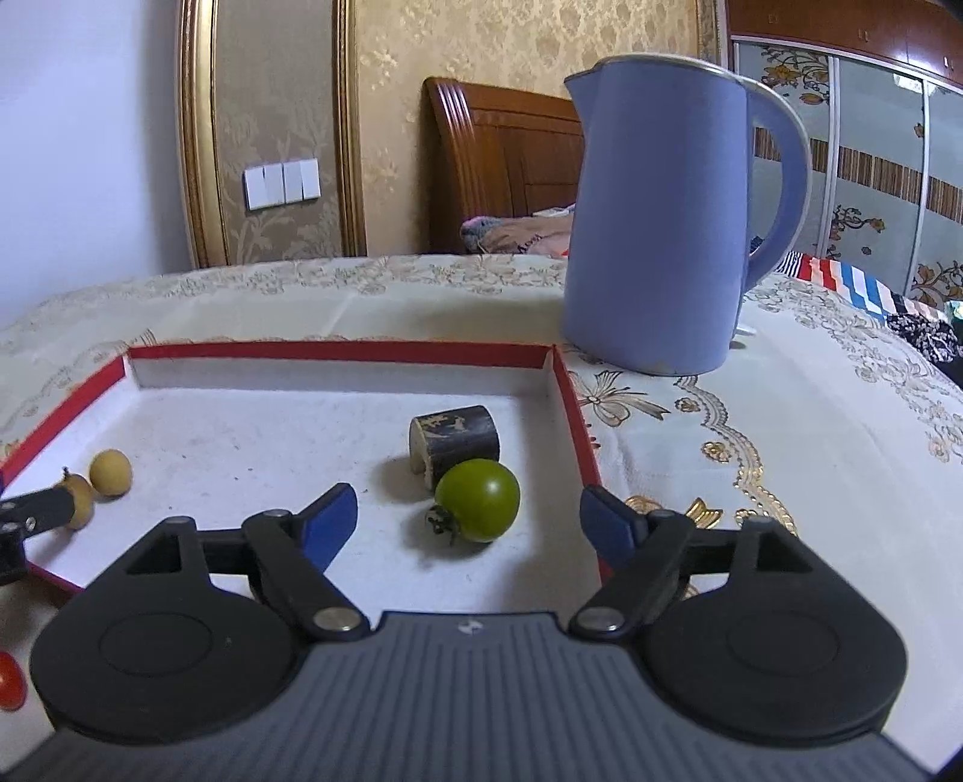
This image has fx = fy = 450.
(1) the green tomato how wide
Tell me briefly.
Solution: Looks like 3.3 centimetres.
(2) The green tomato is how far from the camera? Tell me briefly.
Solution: It's about 16.5 centimetres away.
